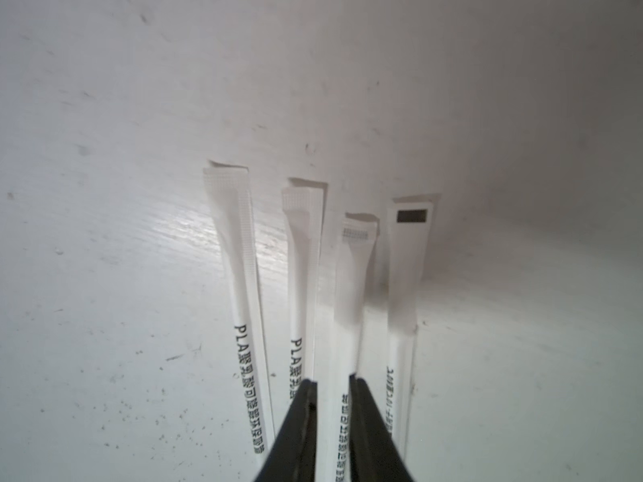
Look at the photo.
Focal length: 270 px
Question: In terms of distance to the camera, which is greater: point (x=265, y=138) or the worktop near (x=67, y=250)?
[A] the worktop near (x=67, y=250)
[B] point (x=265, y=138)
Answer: A

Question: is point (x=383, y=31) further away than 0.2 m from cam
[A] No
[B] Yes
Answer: A

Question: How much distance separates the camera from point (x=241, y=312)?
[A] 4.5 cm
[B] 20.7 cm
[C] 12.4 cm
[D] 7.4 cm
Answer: C

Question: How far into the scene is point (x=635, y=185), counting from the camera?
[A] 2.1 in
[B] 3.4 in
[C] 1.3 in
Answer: B

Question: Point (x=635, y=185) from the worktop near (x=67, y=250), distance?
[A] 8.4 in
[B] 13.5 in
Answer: A

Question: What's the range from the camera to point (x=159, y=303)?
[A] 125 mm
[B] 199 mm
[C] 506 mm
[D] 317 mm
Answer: A

